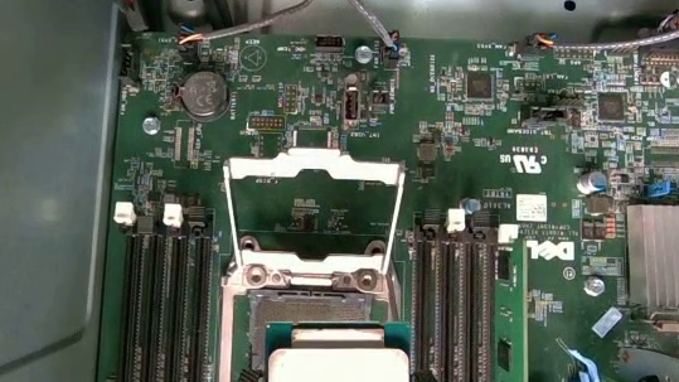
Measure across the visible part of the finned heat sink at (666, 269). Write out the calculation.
Actual size ≈ 4.2 cm
Edges: (666, 206), (666, 309)
Apparent size = 309 - 206 = 103 px
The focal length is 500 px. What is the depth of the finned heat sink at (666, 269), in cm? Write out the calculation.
Distance = focal length · actual size / apparent size = 500 · 4.2 / 103 = 20.4 cm
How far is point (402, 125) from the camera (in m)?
0.222
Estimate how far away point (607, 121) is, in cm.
21.9
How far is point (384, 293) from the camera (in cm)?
21.0
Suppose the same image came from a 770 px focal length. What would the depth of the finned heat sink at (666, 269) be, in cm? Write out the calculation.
Distance = focal length · actual size / apparent size = 770 · 4.2 / 103 = 31.4 cm
